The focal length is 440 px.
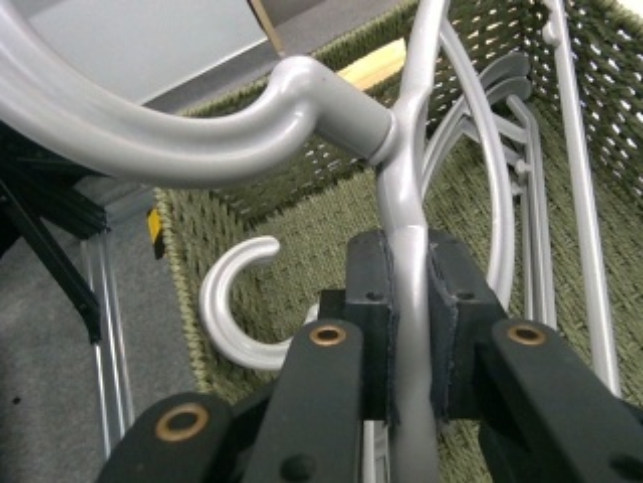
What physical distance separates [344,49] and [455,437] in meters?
0.238

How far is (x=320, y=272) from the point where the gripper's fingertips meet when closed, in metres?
0.205

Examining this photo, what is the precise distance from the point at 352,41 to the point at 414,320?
223 mm

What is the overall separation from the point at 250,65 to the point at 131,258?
687mm

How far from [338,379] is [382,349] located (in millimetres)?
18

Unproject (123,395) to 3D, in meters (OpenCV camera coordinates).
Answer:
(-0.444, 0.347, 1.020)

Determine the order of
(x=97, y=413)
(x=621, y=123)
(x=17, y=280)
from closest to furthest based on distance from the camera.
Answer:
(x=621, y=123), (x=97, y=413), (x=17, y=280)

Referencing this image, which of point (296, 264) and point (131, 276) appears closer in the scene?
point (296, 264)

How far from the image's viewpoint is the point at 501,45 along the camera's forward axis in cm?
29.9

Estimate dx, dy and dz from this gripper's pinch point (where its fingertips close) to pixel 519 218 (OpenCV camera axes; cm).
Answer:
(11.5, -2.3, 17.4)

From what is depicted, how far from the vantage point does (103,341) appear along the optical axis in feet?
3.631

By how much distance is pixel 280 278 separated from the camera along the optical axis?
1.065ft

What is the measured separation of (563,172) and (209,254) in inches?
9.54

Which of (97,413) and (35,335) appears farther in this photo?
(35,335)

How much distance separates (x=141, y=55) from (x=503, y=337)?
1422mm

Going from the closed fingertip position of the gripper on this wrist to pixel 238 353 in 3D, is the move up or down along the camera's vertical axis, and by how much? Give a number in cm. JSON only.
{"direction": "down", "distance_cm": 4.2}

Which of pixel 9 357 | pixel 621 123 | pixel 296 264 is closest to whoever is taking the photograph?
pixel 621 123

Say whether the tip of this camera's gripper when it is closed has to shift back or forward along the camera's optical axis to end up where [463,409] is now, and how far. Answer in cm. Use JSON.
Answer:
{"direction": "back", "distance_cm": 3.4}

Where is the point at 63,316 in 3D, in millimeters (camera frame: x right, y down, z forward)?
(-664, 195, 1181)

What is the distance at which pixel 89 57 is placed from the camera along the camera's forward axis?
1.229 m

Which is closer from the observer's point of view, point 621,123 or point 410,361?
point 410,361

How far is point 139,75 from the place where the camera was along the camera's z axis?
51.63 inches

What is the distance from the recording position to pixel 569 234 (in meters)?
0.272

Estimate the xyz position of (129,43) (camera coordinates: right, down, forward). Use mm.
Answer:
(-523, -542, 1235)

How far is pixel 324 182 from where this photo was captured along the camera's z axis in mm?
347

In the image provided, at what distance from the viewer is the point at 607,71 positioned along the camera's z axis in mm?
230

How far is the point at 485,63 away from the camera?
0.306 metres
